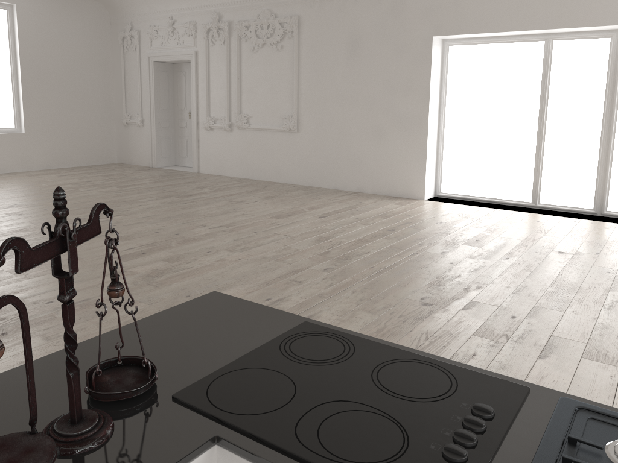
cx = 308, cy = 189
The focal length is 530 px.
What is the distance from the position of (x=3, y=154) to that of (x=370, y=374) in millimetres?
11766

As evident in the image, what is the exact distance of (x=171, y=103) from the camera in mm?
12613

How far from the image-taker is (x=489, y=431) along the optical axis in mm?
1045

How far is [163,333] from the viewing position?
4.86ft

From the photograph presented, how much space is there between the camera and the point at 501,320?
3848mm

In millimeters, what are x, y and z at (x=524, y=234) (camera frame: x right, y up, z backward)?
(2601, -556, -6450)

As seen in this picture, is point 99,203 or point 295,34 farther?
point 295,34

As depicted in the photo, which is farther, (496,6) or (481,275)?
(496,6)

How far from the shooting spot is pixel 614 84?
290 inches

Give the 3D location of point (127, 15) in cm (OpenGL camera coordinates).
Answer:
(-419, 402, -1233)

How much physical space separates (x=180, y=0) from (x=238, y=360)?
11133mm

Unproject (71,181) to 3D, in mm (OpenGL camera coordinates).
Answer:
(-4517, 147, -10148)

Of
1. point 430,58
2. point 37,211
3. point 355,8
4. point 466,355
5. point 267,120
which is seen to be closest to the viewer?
point 466,355

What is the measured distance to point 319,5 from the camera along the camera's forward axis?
30.8 feet

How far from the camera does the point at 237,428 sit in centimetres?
105

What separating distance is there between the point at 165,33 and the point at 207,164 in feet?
10.0

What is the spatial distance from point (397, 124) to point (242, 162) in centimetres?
354

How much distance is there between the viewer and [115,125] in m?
13.1

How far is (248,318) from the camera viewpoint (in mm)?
1594

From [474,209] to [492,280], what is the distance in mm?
3408

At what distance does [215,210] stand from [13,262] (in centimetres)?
298

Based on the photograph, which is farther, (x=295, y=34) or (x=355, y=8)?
(x=295, y=34)

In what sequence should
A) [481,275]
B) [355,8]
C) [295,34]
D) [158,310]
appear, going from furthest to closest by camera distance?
[295,34], [355,8], [481,275], [158,310]
